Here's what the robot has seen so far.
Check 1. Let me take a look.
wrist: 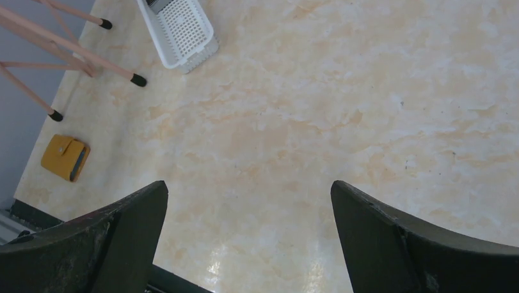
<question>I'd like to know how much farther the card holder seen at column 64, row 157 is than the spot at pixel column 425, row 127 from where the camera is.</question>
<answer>Roughly 20.3 centimeters.</answer>
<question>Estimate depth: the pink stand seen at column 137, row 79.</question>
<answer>The depth is 52.1 centimeters.</answer>
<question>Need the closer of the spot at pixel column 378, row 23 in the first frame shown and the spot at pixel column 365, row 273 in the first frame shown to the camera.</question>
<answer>That's the spot at pixel column 365, row 273 in the first frame shown.</answer>
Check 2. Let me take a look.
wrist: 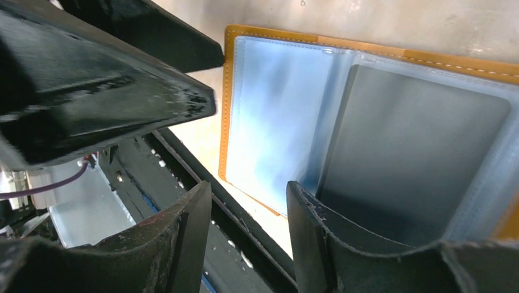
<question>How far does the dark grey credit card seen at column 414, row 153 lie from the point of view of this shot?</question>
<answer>Approximately 11.4 centimeters.</answer>
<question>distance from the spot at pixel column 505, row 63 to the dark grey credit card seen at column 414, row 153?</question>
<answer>I'd say 4.2 centimeters.</answer>
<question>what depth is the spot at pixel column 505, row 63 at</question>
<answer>The camera is 9.2 centimeters from the spot at pixel column 505, row 63.</answer>
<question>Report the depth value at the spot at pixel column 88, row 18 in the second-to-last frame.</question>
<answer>57.6 centimeters from the camera.</answer>
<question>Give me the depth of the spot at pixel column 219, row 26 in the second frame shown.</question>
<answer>I'd say 17.9 centimeters.</answer>
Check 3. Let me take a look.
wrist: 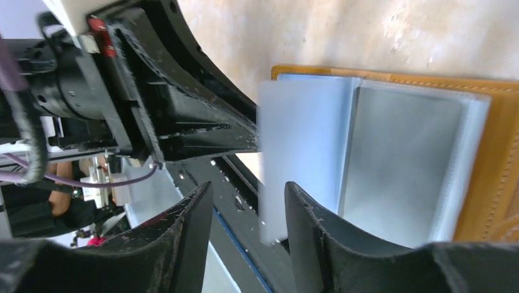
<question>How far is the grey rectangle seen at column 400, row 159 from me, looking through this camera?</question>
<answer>It's 13.9 centimeters away.</answer>
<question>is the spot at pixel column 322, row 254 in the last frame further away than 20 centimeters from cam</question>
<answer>nope</answer>
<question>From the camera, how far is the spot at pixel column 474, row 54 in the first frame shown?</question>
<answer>Around 33.9 centimeters.</answer>
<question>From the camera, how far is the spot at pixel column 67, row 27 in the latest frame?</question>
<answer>It's about 13.9 centimeters away.</answer>
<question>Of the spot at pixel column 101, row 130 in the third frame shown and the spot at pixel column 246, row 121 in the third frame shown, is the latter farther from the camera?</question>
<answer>nope</answer>
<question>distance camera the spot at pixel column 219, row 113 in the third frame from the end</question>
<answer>It's roughly 45.4 centimeters from the lens.</answer>
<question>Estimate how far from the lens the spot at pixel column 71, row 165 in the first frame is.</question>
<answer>Roughly 52.5 centimeters.</answer>
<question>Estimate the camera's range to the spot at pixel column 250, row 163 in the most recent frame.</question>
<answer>Its depth is about 27.6 centimeters.</answer>
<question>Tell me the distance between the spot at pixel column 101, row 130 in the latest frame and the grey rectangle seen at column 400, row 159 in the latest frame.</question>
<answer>The distance is about 39.6 centimeters.</answer>
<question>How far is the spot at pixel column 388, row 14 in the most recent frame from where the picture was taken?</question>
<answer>Around 14.5 centimeters.</answer>
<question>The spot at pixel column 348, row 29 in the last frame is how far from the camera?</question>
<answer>Around 16.5 centimeters.</answer>
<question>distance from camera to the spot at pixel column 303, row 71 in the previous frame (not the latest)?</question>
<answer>Approximately 14.0 centimeters.</answer>
